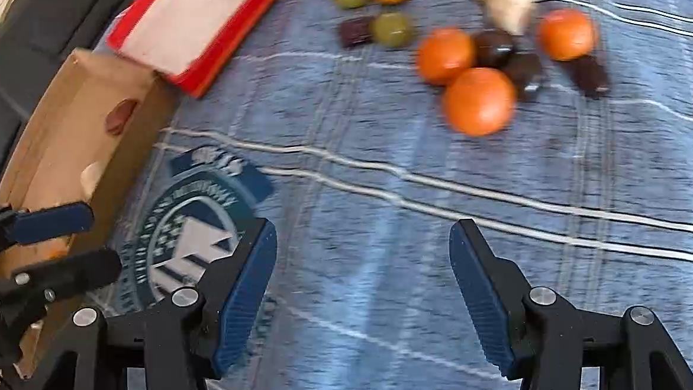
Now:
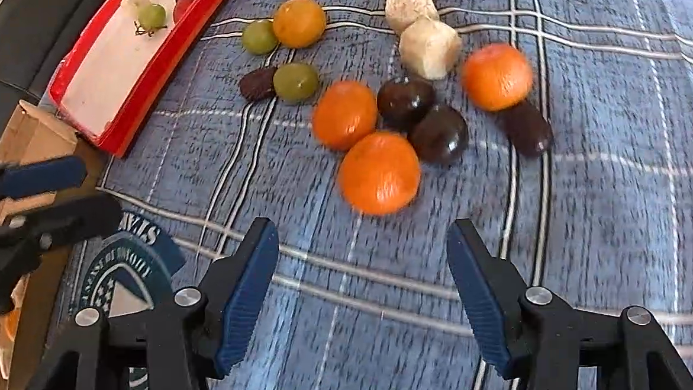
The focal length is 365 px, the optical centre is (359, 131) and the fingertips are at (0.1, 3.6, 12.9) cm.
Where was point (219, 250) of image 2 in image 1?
[317, 174]
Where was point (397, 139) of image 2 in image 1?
[496, 74]
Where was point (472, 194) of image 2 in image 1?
[550, 125]
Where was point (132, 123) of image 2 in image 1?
[213, 65]
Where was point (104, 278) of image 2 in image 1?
[172, 213]
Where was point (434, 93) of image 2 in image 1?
[515, 46]
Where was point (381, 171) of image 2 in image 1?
[481, 99]
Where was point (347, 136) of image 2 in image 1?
[451, 70]
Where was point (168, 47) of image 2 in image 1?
out of view
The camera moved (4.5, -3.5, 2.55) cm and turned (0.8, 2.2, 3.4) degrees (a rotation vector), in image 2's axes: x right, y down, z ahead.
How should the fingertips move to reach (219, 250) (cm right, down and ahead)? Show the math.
Same point in image 1: (317, 174)
Lens distortion: too large to triangulate
Depth by eye ≈ 18.0 cm
Right of the camera ≈ -7.6 cm
Down from the camera ≈ 6.4 cm
Offset = (right, down, depth) − fingertips = (-7.6, 6.4, 18.0) − (0.1, 3.6, 12.9) = (-7.7, 2.8, 5.1) cm
If I closed now, would that point be between the fingertips? no
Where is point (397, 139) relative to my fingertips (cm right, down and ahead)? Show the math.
Same point in image 1: (496, 74)
Lens distortion: too large to triangulate
Depth by eye ≈ 15.3 cm
Right of the camera = (x − centre x) × depth ÷ focal length = (397 − 359) × 15.3 ÷ 365 = 1.6 cm
Down from the camera = (y − centre y) × depth ÷ focal length = (139 − 131) × 15.3 ÷ 365 = 0.3 cm
Offset = (right, down, depth) − fingertips = (1.6, 0.3, 15.3) − (0.1, 3.6, 12.9) = (1.5, -3.3, 2.4) cm
If I closed now, would that point be between the fingertips? no
